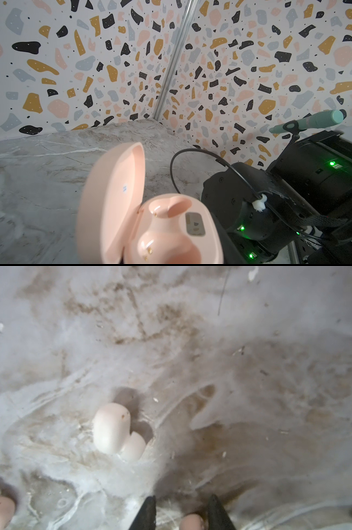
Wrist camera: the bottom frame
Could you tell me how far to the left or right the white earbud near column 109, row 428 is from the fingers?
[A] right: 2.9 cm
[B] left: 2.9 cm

B

